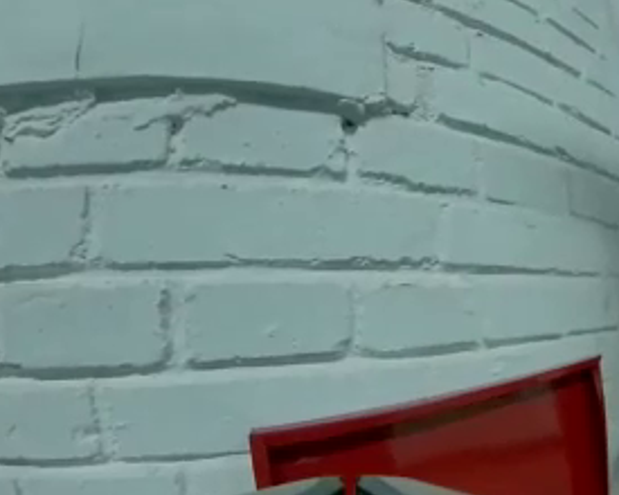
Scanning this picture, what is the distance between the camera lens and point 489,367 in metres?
0.26

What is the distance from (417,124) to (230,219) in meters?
0.17

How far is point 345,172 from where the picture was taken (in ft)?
0.80

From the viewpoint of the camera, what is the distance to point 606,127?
0.34 m

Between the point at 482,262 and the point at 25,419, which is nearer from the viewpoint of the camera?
the point at 25,419

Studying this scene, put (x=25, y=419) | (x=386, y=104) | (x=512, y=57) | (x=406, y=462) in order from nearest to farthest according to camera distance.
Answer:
1. (x=25, y=419)
2. (x=406, y=462)
3. (x=386, y=104)
4. (x=512, y=57)

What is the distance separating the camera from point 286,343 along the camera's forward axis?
0.722ft

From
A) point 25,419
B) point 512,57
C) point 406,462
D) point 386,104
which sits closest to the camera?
point 25,419

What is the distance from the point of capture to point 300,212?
0.23 meters

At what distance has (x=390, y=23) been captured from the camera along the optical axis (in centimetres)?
26.8

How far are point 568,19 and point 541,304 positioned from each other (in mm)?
393

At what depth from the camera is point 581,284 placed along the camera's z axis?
0.30m

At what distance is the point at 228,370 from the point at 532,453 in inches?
12.04

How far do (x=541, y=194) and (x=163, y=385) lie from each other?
365 millimetres

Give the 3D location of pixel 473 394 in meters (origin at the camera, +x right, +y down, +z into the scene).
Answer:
(0.140, 0.123, 0.251)

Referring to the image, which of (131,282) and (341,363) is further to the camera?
(341,363)

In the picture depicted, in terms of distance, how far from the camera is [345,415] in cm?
22.4

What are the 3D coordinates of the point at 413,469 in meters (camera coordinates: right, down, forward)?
(0.079, 0.170, 0.220)

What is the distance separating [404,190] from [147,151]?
0.595 feet

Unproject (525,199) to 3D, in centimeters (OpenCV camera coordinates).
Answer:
(20.2, -5.1, 28.7)

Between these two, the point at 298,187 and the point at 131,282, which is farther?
the point at 298,187

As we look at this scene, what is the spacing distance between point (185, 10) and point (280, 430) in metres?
0.31

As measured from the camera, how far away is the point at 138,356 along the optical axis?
196 mm
